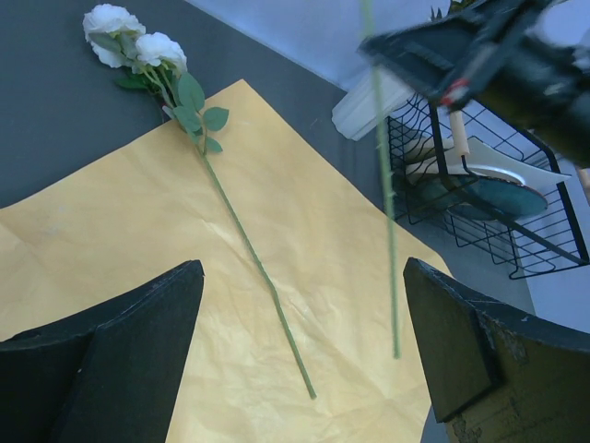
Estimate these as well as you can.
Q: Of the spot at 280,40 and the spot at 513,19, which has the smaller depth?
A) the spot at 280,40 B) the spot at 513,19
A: B) the spot at 513,19
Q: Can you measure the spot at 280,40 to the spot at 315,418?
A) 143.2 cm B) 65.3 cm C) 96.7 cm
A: B) 65.3 cm
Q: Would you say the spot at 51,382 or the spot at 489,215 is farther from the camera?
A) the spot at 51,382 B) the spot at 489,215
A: B) the spot at 489,215
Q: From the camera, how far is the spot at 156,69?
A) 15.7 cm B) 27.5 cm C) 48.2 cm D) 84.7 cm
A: C) 48.2 cm
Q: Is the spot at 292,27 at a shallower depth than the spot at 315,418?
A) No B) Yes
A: A) No
